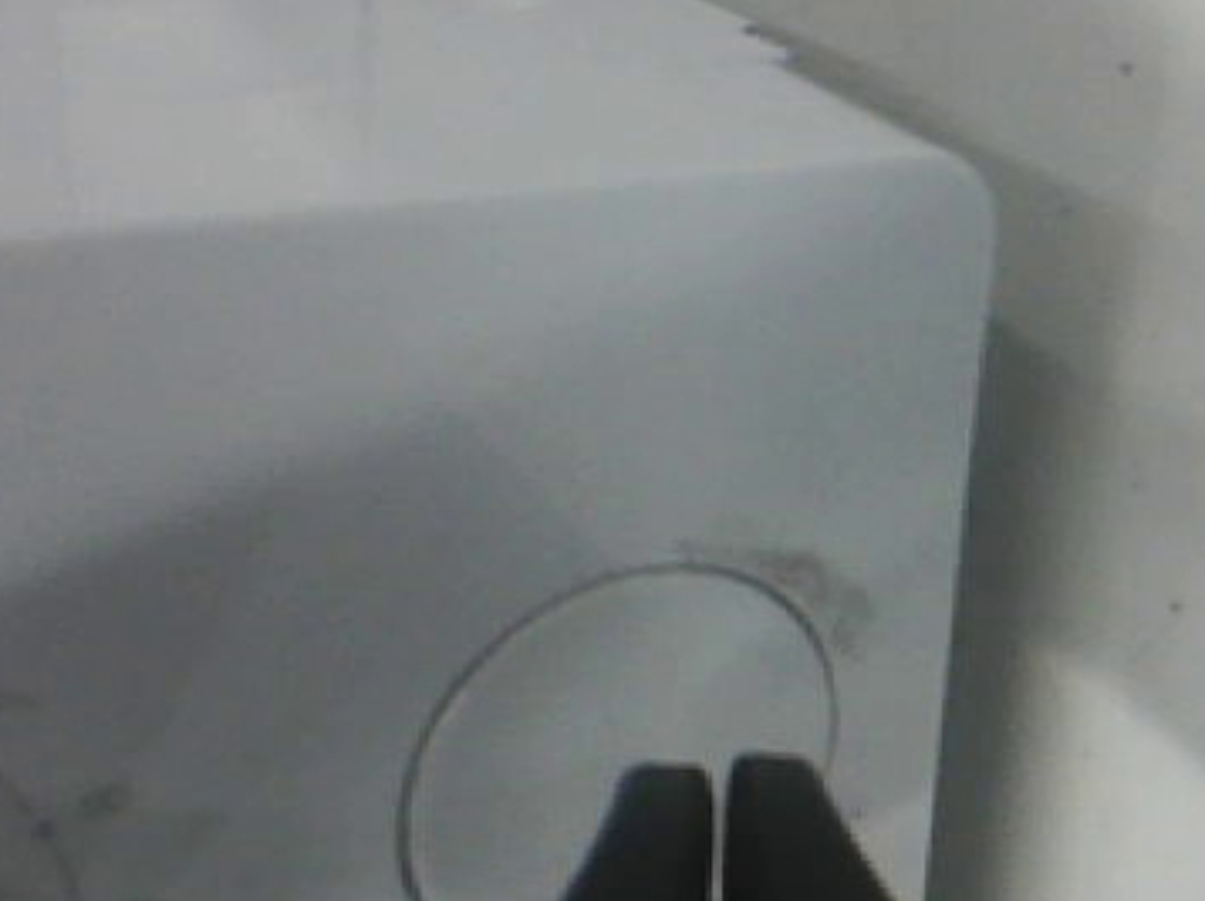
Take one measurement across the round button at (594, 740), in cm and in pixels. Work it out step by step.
Actual size ≈ 3.7 cm
Edges: (399, 870), (796, 607)
Size in pixels = sqrt((796 - 399)^2 + (870 - 607)^2) = 476 px
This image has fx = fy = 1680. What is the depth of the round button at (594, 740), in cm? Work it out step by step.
Distance from the camera = focal length * actual size / size in pixels = 1680 * 3.7 / 476 = 13.1 cm
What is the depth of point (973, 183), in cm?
13.3
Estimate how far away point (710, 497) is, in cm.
12.9
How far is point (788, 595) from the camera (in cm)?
13.5
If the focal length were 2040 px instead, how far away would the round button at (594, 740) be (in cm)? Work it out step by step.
Distance from the camera = focal length * actual size / size in pixels = 2040 * 3.7 / 476 = 15.9 cm
